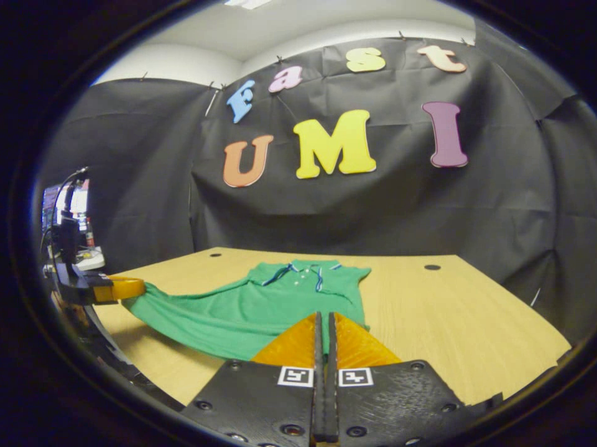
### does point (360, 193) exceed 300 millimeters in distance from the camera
Yes

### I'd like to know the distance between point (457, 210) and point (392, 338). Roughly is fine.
58 centimeters

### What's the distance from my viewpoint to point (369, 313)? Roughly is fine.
33 centimeters

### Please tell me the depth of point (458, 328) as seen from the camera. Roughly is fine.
20 centimeters

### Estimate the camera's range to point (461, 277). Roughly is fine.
39 centimeters

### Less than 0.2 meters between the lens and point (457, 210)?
No

